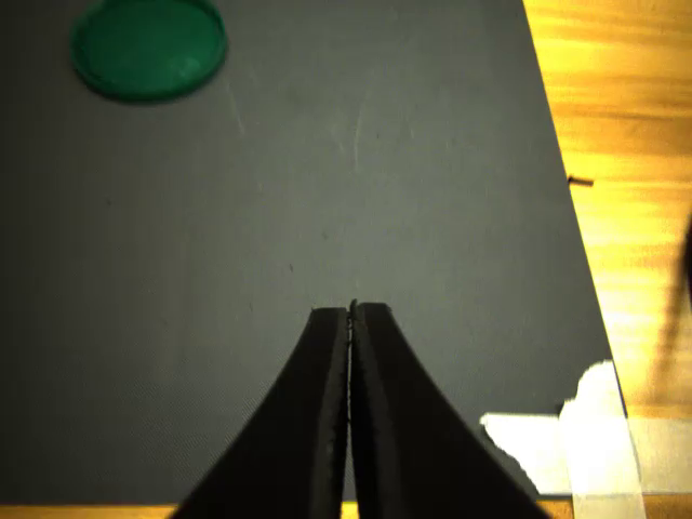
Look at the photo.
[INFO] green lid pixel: x=148, y=48
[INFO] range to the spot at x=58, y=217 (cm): 26.9
